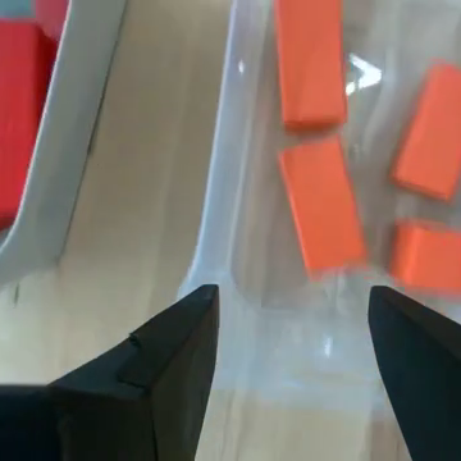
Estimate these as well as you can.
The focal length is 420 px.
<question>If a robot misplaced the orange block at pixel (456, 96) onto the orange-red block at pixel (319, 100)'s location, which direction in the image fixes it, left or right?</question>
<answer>Right</answer>
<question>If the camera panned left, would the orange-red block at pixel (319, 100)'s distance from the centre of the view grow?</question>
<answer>Yes</answer>
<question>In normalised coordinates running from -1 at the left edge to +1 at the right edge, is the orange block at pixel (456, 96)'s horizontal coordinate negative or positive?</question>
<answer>Positive</answer>
